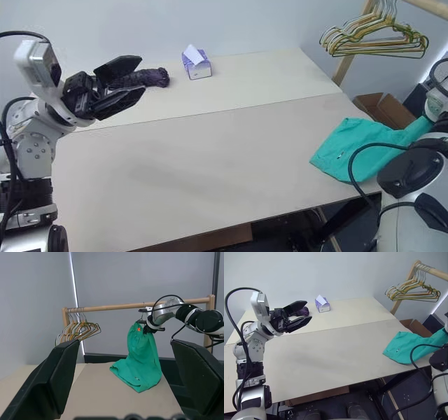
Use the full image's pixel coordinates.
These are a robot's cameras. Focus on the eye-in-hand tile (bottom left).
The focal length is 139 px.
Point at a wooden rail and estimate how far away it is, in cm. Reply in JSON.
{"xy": [115, 307], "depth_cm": 74.6}
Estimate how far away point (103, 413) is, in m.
0.41
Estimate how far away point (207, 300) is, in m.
0.64
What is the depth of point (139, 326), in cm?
66.0
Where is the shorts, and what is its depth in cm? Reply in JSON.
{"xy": [141, 357], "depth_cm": 67.5}
